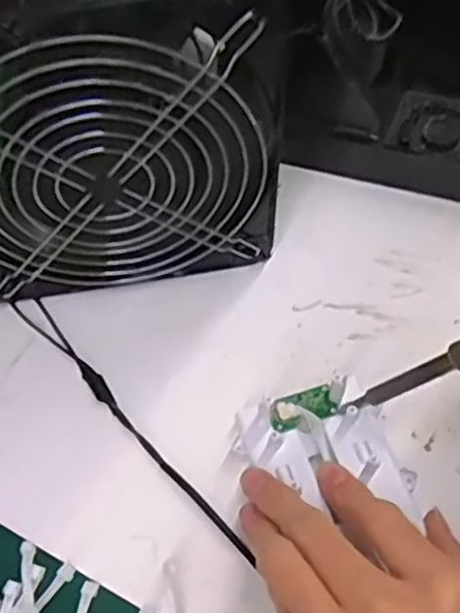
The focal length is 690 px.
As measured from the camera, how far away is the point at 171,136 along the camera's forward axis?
0.285 metres

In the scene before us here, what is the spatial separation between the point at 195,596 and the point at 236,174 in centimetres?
18.0

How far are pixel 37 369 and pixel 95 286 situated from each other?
52 mm

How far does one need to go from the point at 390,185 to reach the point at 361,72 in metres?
0.061

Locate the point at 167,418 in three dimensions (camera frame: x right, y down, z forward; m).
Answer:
(-0.030, 0.053, 0.324)

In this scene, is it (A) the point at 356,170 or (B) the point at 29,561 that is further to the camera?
(A) the point at 356,170

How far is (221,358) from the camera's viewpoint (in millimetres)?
341

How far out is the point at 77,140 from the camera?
0.917 feet

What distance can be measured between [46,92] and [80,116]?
1.6cm

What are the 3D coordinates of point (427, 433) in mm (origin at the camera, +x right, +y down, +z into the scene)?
(91, 58, 314)

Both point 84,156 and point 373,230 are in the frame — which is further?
point 373,230

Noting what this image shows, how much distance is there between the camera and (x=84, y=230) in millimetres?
322

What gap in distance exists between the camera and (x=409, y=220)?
381 mm

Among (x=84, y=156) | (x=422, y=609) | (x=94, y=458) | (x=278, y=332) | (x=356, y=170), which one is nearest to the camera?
(x=422, y=609)

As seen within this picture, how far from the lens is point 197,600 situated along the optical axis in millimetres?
276

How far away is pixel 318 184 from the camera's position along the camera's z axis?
401mm

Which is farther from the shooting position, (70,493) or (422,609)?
(70,493)

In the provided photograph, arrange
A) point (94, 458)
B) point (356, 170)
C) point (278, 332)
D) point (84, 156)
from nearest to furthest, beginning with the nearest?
1. point (84, 156)
2. point (94, 458)
3. point (278, 332)
4. point (356, 170)

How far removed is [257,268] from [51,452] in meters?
0.140

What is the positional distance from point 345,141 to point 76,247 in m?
0.151

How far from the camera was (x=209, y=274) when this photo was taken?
0.368m

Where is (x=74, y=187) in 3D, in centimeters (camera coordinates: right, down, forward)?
(-6.4, -4.8, 29.7)

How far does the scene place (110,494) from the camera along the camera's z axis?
1.000ft
